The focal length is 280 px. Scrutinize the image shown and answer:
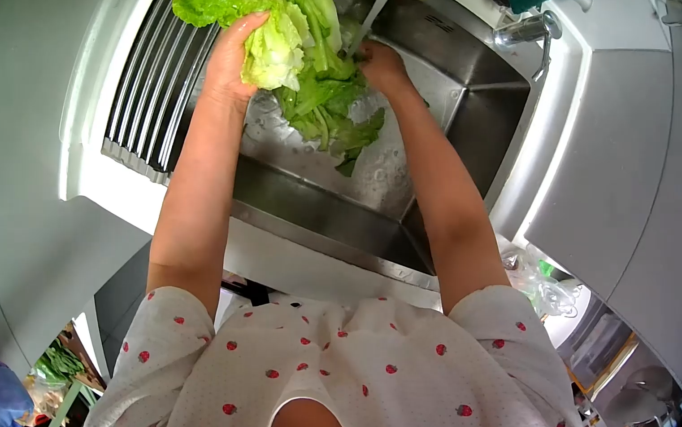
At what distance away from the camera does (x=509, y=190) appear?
14.73 inches

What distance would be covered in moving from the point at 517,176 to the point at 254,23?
0.41 m

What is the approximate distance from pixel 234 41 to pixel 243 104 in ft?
0.24

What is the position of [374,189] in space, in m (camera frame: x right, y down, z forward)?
(0.070, -0.049, 0.565)

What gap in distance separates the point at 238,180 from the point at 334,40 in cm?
37.8

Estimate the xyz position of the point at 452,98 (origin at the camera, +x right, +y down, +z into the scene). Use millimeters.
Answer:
(238, -234, 508)

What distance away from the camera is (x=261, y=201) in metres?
0.56

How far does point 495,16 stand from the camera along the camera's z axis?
0.862 ft

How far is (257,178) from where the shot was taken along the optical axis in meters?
0.55

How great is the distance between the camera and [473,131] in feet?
1.77

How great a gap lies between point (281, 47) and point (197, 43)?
15.1 centimetres

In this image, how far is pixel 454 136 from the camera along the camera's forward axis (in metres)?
0.56

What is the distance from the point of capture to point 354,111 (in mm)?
510

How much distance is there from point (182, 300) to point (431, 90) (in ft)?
1.79

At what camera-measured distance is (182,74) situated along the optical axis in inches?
10.52

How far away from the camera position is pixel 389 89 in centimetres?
33.2

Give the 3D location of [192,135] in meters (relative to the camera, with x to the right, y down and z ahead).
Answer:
(-0.148, -0.076, 0.239)

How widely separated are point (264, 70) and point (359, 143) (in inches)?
12.00
